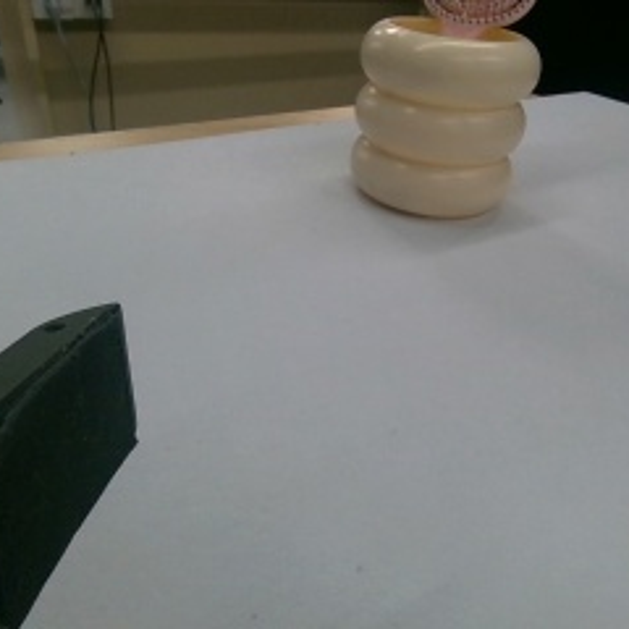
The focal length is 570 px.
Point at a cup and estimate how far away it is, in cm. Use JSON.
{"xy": [446, 119], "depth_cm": 31.0}
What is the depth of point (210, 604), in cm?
14.3
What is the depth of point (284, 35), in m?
1.576
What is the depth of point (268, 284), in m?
0.270
